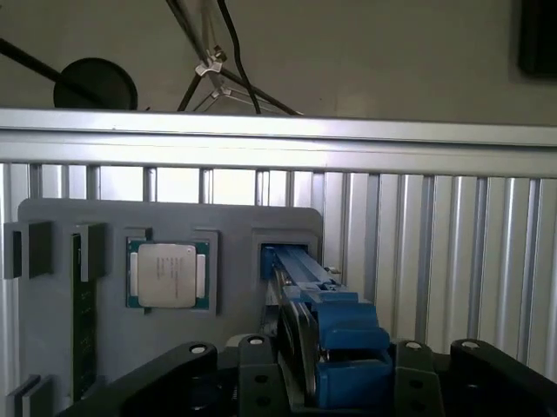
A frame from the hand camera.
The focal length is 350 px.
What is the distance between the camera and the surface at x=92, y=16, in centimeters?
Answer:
101.1 centimeters
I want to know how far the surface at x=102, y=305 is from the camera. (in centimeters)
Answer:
23.8 centimeters
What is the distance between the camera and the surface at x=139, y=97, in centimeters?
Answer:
101.1 centimeters
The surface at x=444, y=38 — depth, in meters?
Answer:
1.066 meters
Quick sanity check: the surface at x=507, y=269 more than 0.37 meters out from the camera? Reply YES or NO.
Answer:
NO
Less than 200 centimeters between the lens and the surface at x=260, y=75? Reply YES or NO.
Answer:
YES
